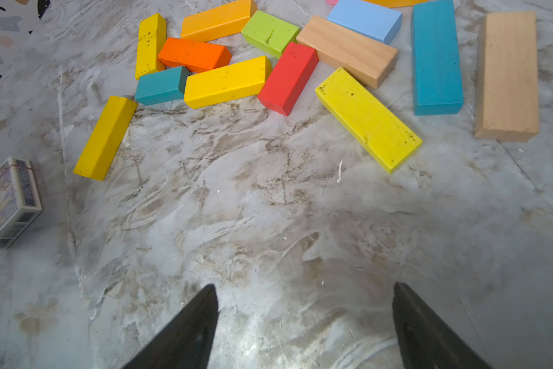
Q: From the fingertips, how would one move along the gripper's axes to arrive at the plain wood block @ 506,113? (in millimeters)
A: Roughly 127 millimetres right, 53 millimetres up and 81 millimetres forward.
Q: Is the light blue block @ 371,19 on the gripper's right or left side?
A: Right.
Q: The long yellow block @ 376,127 within 250 millimetres of the fingers' ends? True or false?
A: true
Q: What up/down adjustment of the end effector, in its own frame, centers it on the light blue block @ 371,19? (in millimeters)
A: 109 millimetres up in the wrist view.
Q: Along the approach direction, how far is the light blue block @ 371,19 past the fingertips? (in millimeters)
A: Close to 163 millimetres.
